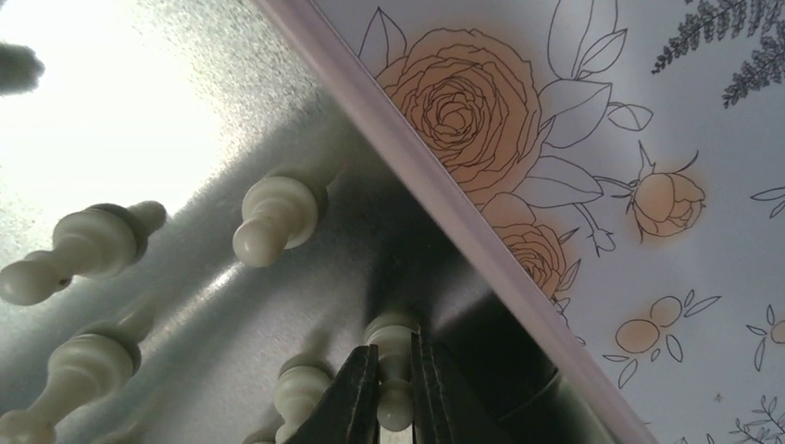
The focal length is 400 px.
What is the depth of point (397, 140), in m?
0.087
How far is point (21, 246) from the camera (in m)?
0.091
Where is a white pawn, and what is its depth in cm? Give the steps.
Position in the image: (99, 236)
Edge pixels: (68, 215), (91, 278)
Size in pixels = sqrt((91 - 68)^2 + (278 - 215)^2) = 67 px
Real size: about 1.4 cm
Distance = focal length * real size / size in pixels = 400 * 1.4 / 67 = 8.4 cm
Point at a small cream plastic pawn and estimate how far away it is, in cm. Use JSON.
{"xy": [91, 363], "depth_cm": 9.2}
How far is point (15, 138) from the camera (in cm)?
8.3
